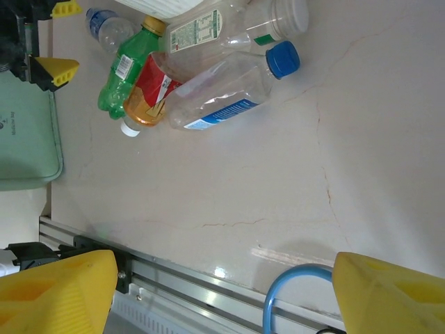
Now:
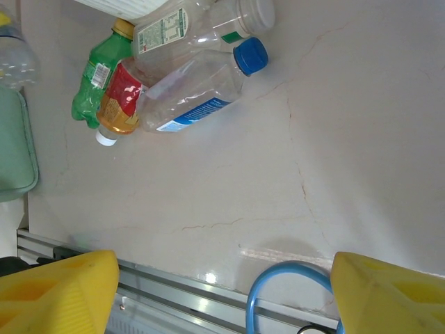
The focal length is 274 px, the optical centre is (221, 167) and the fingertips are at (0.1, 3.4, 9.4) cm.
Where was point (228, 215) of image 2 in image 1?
[250, 215]
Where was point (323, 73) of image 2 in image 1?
[355, 79]
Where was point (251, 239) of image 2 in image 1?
[272, 239]
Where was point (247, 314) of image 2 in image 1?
[264, 313]
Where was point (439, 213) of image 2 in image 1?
out of view
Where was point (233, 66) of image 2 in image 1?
[264, 68]
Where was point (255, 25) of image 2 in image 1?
[289, 28]
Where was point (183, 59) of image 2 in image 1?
[215, 59]
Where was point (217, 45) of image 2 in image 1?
[248, 47]
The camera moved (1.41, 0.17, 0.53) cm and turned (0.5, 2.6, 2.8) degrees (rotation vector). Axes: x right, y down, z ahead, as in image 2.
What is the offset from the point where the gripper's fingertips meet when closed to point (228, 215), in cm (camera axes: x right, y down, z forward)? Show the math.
In image 1: (250, 215)
Lens distortion: small
Without the rotation = (250, 215) rotated by (-0.5, -2.6, -2.8) degrees = (240, 216)
Shift in x = 240 - 228 = 12 px
Pixels from centre = 240 - 221 = 19 px
Depth = (focal length · move right - pixels from centre · move ahead) / shift = (274 · 1.41 - 19 · 0.53) / 12 = (386.34 - 10.07) / 12 = 376.27 / 12 = 31.4 cm
Right of the camera = (x - centre x) · depth / focal length = (228 - 221) · 31.4 / 274 = 0.8 cm
Down from the camera = (y - centre y) · depth / focal length = (215 - 167) · 31.4 / 274 = 5.5 cm
From the fingertips = (right, down, depth) - fingertips = (0.8, 5.5, 31.4) - (0.1, 3.4, 9.4) = (0.7, 2.1, 22.0) cm
Between the fingers? no
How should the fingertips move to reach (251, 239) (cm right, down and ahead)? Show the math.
In image 1: (272, 239)
Lens distortion: small
Without the rotation = (272, 239) rotated by (-0.5, -2.6, -2.8) degrees = (263, 239)
Shift in x = 263 - 251 = 12 px
Pixels from centre = 263 - 221 = 42 px
Depth = (focal length · move right - pixels from centre · move ahead) / shift = (274 · 1.41 - 42 · 0.53) / 12 = (386.34 - 22.26) / 12 = 364.08 / 12 = 30.3 cm
Right of the camera = (x - centre x) · depth / focal length = (251 - 221) · 30.3 / 274 = 3.3 cm
Down from the camera = (y - centre y) · depth / focal length = (239 - 167) · 30.3 / 274 = 8.0 cm
From the fingertips = (right, down, depth) - fingertips = (3.3, 8.0, 30.3) - (0.1, 3.4, 9.4) = (3.2, 4.6, 20.9) cm
Between the fingers? no
